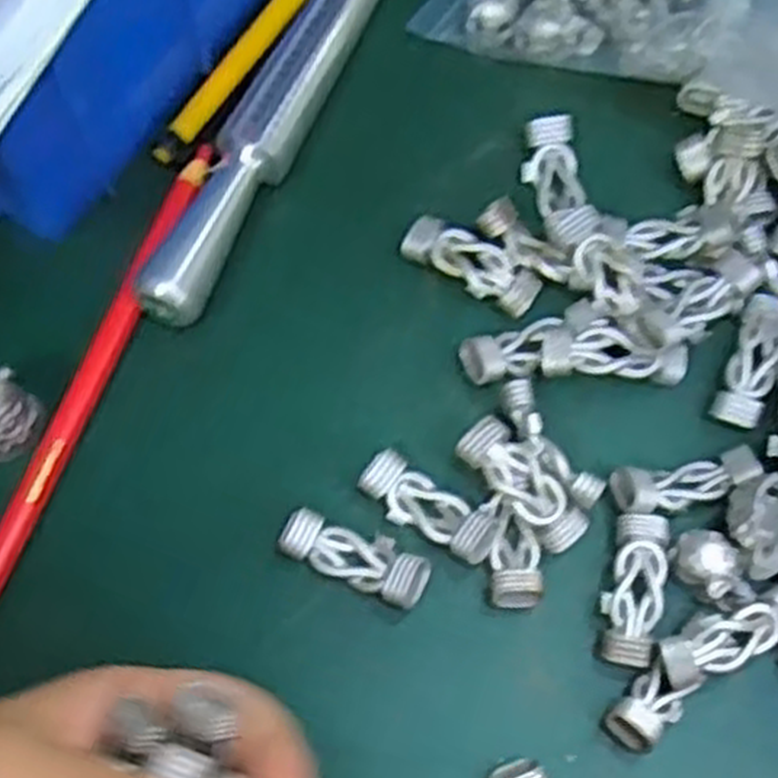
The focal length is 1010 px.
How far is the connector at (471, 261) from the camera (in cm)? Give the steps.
Edge pixels: (409, 229), (535, 300)
Actual size ≈ 4.7 cm
Apparent size = √((535 - 409)² + (300 - 229)²) = 145 px
Depth = focal length · actual size / apparent size = 1010 · 4.7 / 145 = 32.7 cm
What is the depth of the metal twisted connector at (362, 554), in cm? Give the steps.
Edge pixels: (283, 525), (426, 589)
Actual size ≈ 4.7 cm
Apparent size = √((426 - 283)² + (589 - 525)²) = 157 px
Depth = focal length · actual size / apparent size = 1010 · 4.7 / 157 = 30.2 cm
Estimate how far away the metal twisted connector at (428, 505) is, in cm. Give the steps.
Edge pixels: (363, 470), (495, 542)
Actual size ≈ 4.6 cm
Apparent size = √((495 - 363)² + (542 - 470)²) = 150 px
Depth = focal length · actual size / apparent size = 1010 · 4.6 / 150 = 31.0 cm
